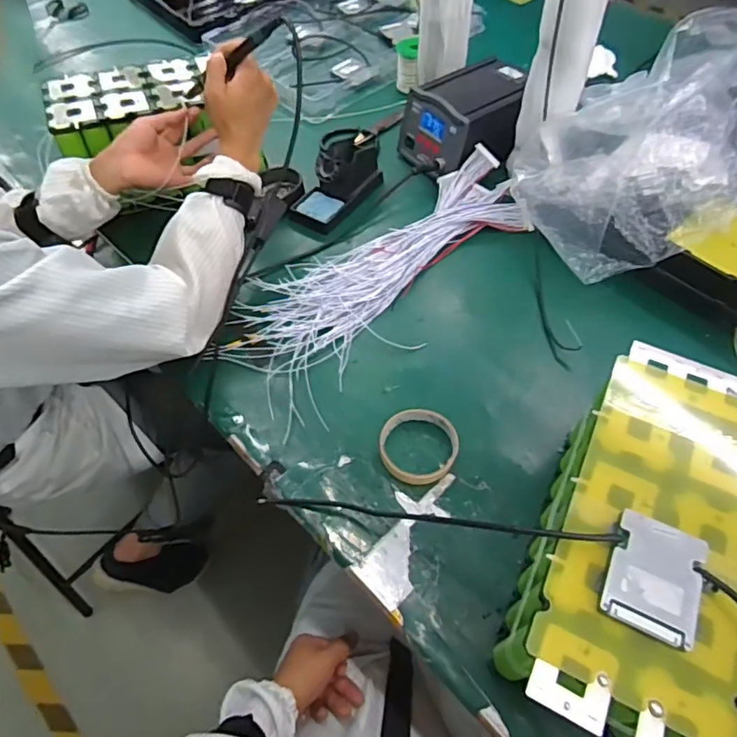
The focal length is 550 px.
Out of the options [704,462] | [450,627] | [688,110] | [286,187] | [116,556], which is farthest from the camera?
[116,556]

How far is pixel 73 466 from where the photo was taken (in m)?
0.841

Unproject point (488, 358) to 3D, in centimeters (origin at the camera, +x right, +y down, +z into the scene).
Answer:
(14.5, -1.2, 66.9)

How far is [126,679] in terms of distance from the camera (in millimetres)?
1113

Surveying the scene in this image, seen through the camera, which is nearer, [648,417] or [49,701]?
[648,417]

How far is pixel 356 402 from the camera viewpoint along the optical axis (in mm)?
636

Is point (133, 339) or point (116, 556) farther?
point (116, 556)

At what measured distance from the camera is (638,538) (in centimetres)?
40.3

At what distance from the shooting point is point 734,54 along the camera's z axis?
59.0 centimetres

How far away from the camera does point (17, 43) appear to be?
3.317 feet

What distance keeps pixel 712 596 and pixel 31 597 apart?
1220mm

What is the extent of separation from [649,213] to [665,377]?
0.884 ft

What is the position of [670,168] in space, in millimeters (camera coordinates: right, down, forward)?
(363, -240, 664)

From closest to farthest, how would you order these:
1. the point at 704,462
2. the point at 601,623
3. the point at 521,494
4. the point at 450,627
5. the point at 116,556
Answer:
the point at 601,623 < the point at 704,462 < the point at 450,627 < the point at 521,494 < the point at 116,556

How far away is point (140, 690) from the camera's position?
1110mm

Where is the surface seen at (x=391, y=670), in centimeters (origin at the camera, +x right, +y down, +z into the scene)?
(2.7, 35.3, 64.6)

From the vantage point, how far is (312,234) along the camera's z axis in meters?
0.782

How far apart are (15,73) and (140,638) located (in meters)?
1.122

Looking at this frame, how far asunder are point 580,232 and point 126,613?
111.8 centimetres

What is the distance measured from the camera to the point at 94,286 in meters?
0.509

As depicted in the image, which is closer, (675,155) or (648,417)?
(648,417)

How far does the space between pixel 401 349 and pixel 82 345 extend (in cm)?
34.5

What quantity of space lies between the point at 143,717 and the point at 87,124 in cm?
108.4
